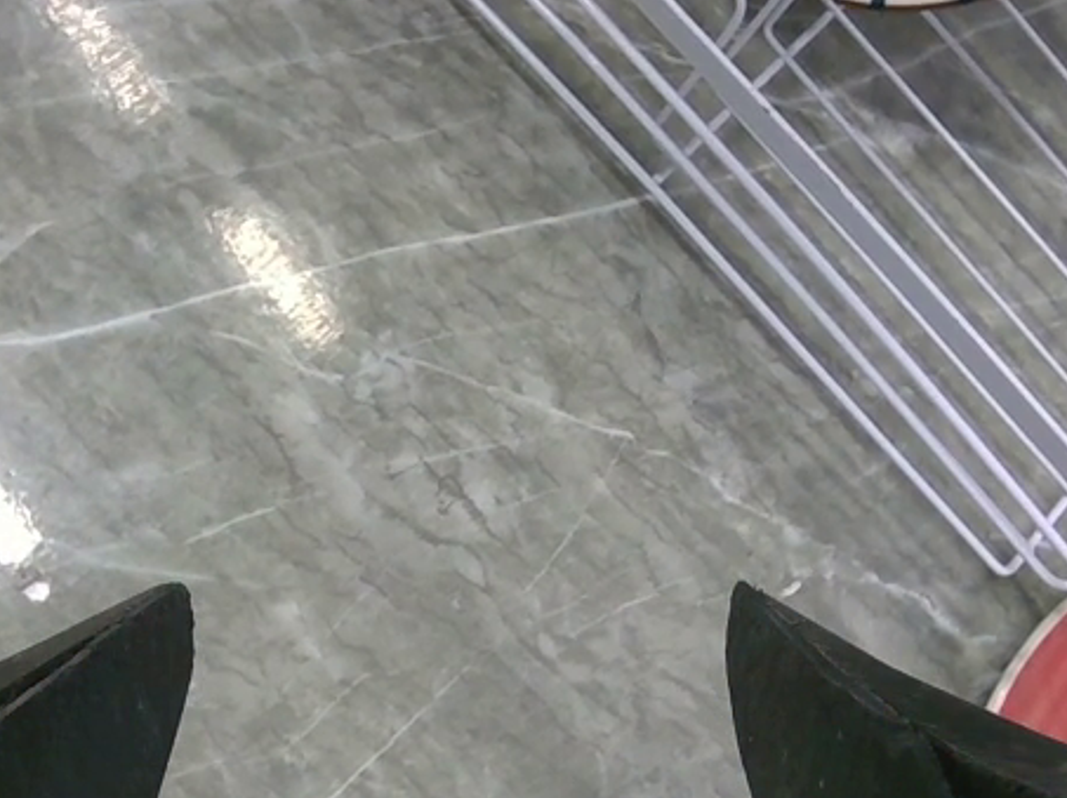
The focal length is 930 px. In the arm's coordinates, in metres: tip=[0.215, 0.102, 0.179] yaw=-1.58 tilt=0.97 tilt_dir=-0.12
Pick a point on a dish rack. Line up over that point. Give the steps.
Dish rack: at (964, 203)
Going straight down, the gripper lands at: (392, 589)
Offset right in the image ≈ 0.226 m
Offset up in the image ≈ 0.154 m
Image right, in the arm's axes = (cos(yaw), sin(yaw)) = (cos(-1.58), sin(-1.58)) = (-0.009, -1.000)
Image up, in the arm's axes = (-sin(yaw), cos(yaw)) = (1.000, -0.009)
Move = offset right × image right + offset up × image up = 0.226 × (-0.009, -1.000) + 0.154 × (1.000, -0.009) = (0.152, -0.227) m
Target = tip + move = (0.215, 0.102) + (0.152, -0.227) = (0.367, -0.125) m
Length of the move = √(0.152² + (-0.227)²) = 0.273 m
Lined up already (within 0.02 m)? 0.273 ≥ 0.02, so no
